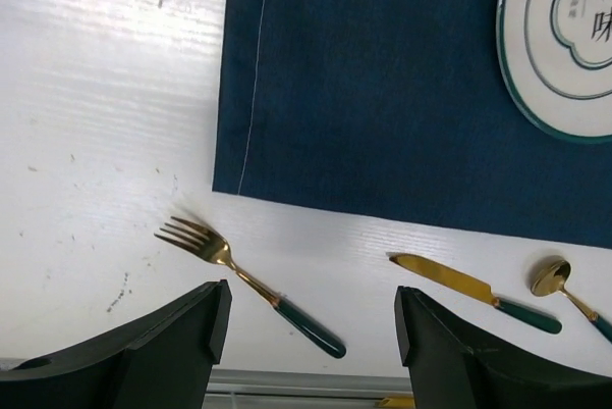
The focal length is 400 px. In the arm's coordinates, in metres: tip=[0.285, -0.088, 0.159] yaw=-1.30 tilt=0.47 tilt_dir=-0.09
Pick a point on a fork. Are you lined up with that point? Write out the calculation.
Fork: at (200, 240)
Going straight down, the gripper lands at: (281, 183)
Gap right in the image ≈ -0.060 m
Gap up in the image ≈ -0.040 m
Image right, in the arm's axes = (cos(yaw), sin(yaw)) = (cos(-1.30), sin(-1.30)) = (0.267, -0.964)
Image up, in the arm's axes = (-sin(yaw), cos(yaw)) = (0.964, 0.267)
Move = gap right × image right + gap up × image up = -0.060 × (0.267, -0.964) + (-0.040) × (0.964, 0.267) = (-0.055, 0.047) m
Goal = tip + move = (0.285, -0.088) + (-0.055, 0.047) = (0.230, -0.041) m
Distance to move = √((-0.055)² + 0.047²) = 0.072 m
Lined up (within 0.02 m)? 0.072 ≥ 0.02, so no
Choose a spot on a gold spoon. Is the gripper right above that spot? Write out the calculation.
Gold spoon: at (551, 279)
Going straight down, the gripper lands at: (281, 183)
Gap right in the image ≈ 0.232 m
Gap up in the image ≈ -0.095 m
Image right, in the arm's axes = (cos(yaw), sin(yaw)) = (cos(-1.30), sin(-1.30)) = (0.267, -0.964)
Image up, in the arm's axes = (-sin(yaw), cos(yaw)) = (0.964, 0.267)
Move = gap right × image right + gap up × image up = 0.232 × (0.267, -0.964) + (-0.095) × (0.964, 0.267) = (-0.030, -0.249) m
Goal = tip + move = (0.285, -0.088) + (-0.030, -0.249) = (0.255, -0.337) m
Distance to move = √((-0.030)² + (-0.249)²) = 0.251 m
Lined up (within 0.02 m)? 0.251 ≥ 0.02, so no
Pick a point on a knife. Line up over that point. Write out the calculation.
Knife: at (422, 265)
Going straight down, the gripper lands at: (281, 183)
Gap right in the image ≈ 0.112 m
Gap up in the image ≈ -0.075 m
Image right, in the arm's axes = (cos(yaw), sin(yaw)) = (cos(-1.30), sin(-1.30)) = (0.267, -0.964)
Image up, in the arm's axes = (-sin(yaw), cos(yaw)) = (0.964, 0.267)
Move = gap right × image right + gap up × image up = 0.112 × (0.267, -0.964) + (-0.075) × (0.964, 0.267) = (-0.042, -0.128) m
Goal = tip + move = (0.285, -0.088) + (-0.042, -0.128) = (0.243, -0.216) m
Distance to move = √((-0.042)² + (-0.128)²) = 0.135 m
Lined up before moving (within 0.02 m)? 0.135 ≥ 0.02, so no
